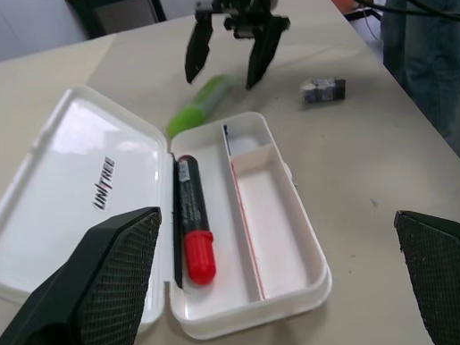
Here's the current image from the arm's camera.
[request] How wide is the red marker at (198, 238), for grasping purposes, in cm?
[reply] 1.8 cm wide.
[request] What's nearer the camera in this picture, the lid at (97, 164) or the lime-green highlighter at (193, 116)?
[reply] The lid is nearer the lens.
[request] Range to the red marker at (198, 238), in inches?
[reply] It's about 9.2 in away.
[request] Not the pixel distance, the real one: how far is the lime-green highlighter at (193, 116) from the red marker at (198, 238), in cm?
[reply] It's about 17.9 cm.
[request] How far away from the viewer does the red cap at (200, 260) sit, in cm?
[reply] Looks like 22.1 cm.
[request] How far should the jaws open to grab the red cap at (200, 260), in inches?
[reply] Approximately 0.7 in.
